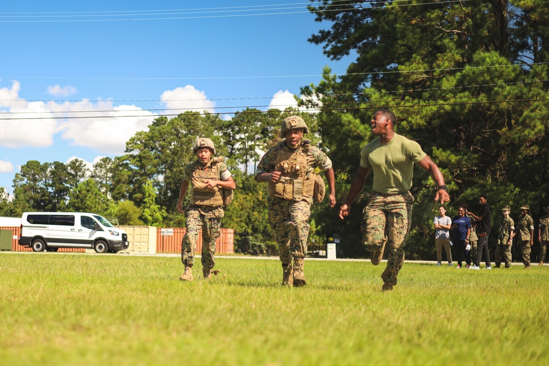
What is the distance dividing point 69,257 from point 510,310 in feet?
52.1

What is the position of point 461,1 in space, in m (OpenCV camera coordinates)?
(8.25, -8.02, 27.86)

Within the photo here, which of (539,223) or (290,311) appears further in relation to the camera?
(539,223)

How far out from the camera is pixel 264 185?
2525 inches

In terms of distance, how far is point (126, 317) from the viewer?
451cm

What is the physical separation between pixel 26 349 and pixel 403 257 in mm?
5608

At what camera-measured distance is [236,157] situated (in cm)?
6738

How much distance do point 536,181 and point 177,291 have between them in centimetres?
2352

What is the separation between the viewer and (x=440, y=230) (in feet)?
64.3

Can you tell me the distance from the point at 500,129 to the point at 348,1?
975 cm

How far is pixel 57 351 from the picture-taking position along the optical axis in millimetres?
3297

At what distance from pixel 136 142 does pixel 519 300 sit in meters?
68.1

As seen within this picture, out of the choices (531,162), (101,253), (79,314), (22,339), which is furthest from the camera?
(101,253)

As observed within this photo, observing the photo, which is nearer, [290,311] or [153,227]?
[290,311]

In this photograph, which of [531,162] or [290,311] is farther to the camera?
[531,162]

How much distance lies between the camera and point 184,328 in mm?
4160

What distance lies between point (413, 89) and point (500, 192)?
6077mm

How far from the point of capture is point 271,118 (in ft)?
222

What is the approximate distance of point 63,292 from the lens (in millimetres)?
6457

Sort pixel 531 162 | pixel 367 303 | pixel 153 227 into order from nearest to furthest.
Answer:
1. pixel 367 303
2. pixel 531 162
3. pixel 153 227

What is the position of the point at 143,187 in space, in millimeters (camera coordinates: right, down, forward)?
(-13578, 455, 65500)

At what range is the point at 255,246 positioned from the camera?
46.0m

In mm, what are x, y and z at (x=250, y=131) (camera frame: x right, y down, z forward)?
(-2581, -5576, 68250)
